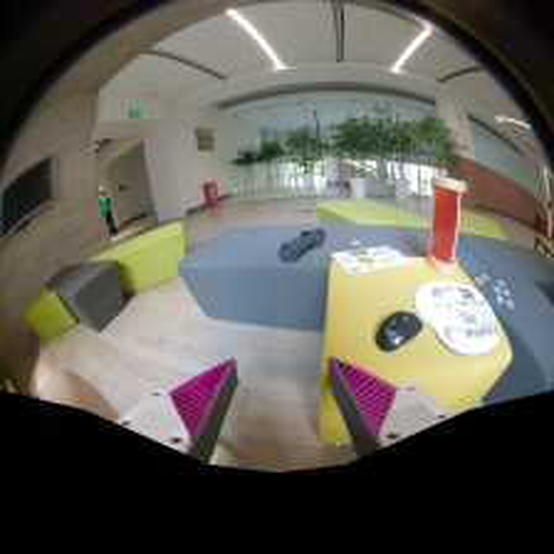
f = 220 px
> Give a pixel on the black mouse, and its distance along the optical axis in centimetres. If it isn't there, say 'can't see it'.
[399, 327], 30 centimetres
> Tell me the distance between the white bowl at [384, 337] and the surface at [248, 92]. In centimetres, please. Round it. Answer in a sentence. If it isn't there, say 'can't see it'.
can't see it
